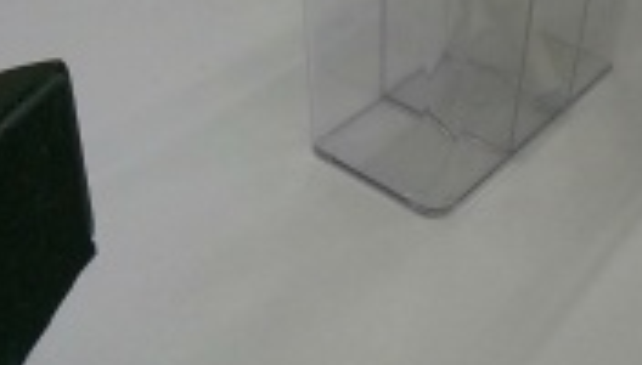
> Is it the case that the surface at (585, 246) is closer to the camera than the surface at (632, 38)?
yes
> i need the depth for the box seen at (479, 34)
In cm, please.
22.3 cm
> In the actual world, the surface at (52, 107) is how far from the box seen at (479, 34)? In cm, please.
16.0 cm
> Please report the distance between the lens and the surface at (52, 107). In cm, please.
8.6 cm
> Depth estimate for the surface at (424, 9), please. In cm, please.
21.3 cm
> Distance between the surface at (93, 348) and the surface at (632, 38) please
In cm, please.
25.6 cm
> Camera-to-surface at (93, 348) range? In cm, please.
22.6 cm
